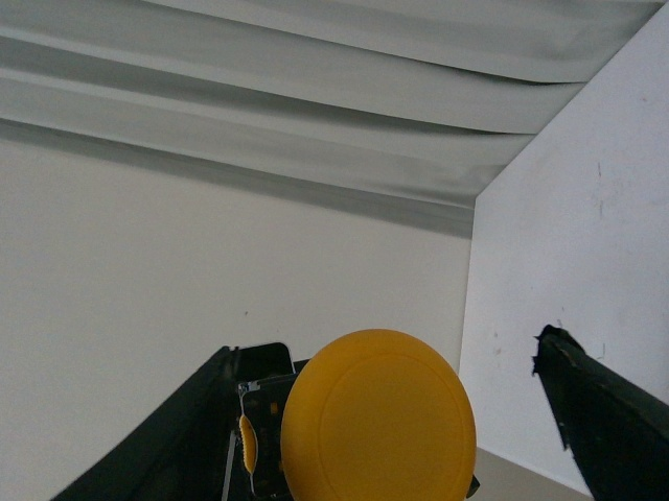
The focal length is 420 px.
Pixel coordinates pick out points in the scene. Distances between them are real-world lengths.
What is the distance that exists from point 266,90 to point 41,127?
0.596 meters

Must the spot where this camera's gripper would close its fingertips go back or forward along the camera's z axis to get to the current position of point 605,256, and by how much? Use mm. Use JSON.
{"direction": "forward", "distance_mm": 350}

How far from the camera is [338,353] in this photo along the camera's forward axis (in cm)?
8.1

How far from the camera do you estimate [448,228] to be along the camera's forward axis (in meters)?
0.891

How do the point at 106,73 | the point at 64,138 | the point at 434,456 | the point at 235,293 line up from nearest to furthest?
the point at 434,456, the point at 106,73, the point at 235,293, the point at 64,138

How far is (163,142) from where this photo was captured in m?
0.825

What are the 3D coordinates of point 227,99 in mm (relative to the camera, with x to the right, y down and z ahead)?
(-169, -244, 647)

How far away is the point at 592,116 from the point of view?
51.3 centimetres

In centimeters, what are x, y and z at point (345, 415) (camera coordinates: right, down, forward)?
(0.2, 2.9, 7.6)

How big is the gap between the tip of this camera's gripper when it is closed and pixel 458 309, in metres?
0.787

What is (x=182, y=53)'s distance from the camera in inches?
21.70

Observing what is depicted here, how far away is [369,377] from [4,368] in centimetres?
95.3

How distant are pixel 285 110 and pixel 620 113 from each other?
446 mm

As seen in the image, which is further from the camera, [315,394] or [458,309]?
[458,309]

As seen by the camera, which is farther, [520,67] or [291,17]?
[520,67]

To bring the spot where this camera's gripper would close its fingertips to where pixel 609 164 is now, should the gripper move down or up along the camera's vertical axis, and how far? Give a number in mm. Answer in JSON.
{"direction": "up", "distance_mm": 126}

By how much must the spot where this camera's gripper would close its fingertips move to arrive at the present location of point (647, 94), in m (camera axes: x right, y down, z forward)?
(0.312, -0.188, 0.323)

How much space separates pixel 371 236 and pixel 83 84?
1.887ft

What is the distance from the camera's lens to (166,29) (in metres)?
0.518

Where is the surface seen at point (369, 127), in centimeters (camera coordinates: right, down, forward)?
(5.5, -20.7, 67.2)

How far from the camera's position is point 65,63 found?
623 mm

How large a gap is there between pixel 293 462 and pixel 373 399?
0.060ft

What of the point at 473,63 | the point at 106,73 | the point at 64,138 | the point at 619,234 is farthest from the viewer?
the point at 64,138

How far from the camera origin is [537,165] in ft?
2.078

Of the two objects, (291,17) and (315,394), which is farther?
(291,17)

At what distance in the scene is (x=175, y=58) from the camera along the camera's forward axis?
1.847 ft

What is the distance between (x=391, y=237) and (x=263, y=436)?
2.611ft
